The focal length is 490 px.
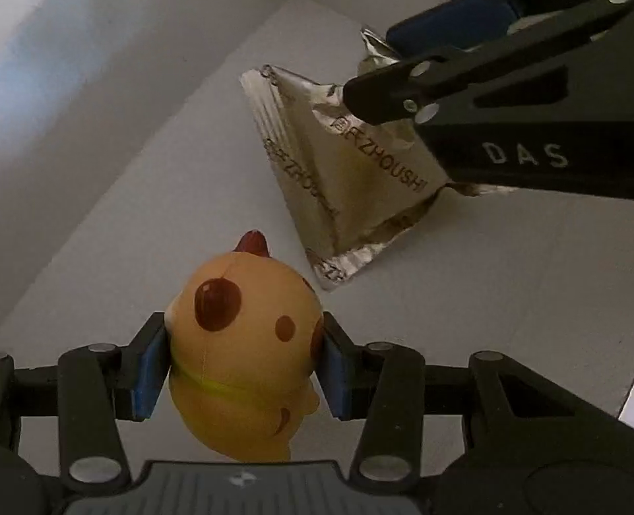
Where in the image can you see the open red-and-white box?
(113,44)

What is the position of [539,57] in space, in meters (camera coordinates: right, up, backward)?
(0.045, 0.037, -0.085)

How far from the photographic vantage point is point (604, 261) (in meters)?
0.22

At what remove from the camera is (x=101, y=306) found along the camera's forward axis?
8.35 inches

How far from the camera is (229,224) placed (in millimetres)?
226

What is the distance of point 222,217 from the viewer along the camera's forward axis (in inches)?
8.94

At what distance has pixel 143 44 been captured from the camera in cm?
19.8

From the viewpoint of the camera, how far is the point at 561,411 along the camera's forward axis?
0.257ft

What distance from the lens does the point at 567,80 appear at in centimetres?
7.4

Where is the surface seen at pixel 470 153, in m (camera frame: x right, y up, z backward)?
(0.031, 0.020, -0.094)

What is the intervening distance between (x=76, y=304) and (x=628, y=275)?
0.902 feet

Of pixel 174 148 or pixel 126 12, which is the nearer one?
pixel 126 12

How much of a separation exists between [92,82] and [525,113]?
0.574 ft

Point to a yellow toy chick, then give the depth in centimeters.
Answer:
(246,353), 11.9 centimeters

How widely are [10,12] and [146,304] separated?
25.3 cm

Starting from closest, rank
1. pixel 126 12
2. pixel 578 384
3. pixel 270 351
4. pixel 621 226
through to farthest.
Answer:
pixel 270 351, pixel 126 12, pixel 578 384, pixel 621 226

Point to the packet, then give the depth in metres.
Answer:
(338, 176), 0.189 metres

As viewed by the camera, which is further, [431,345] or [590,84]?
[431,345]

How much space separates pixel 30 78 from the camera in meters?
0.15

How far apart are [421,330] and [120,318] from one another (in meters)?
0.13
